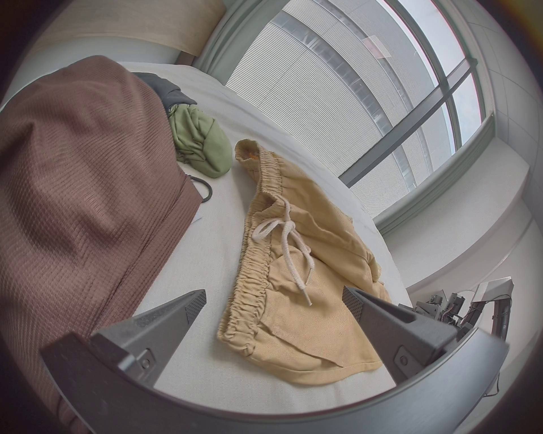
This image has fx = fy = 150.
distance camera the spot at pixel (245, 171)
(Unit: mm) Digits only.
253

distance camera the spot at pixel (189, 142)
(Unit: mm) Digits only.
163

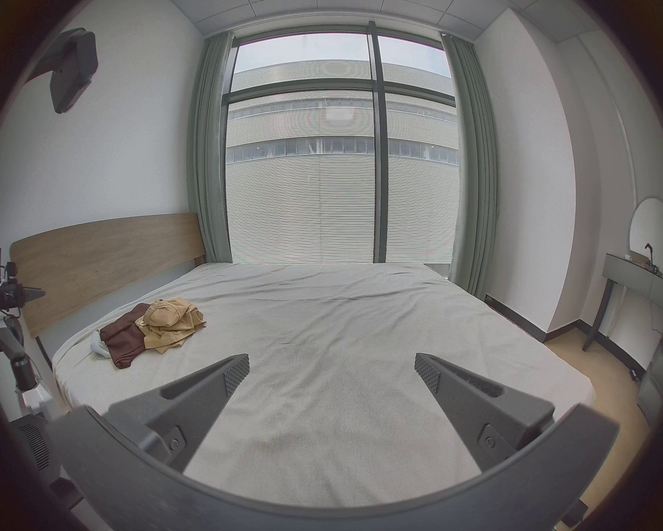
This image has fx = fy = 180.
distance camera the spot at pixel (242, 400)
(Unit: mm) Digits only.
330

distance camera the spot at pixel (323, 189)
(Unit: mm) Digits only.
1487

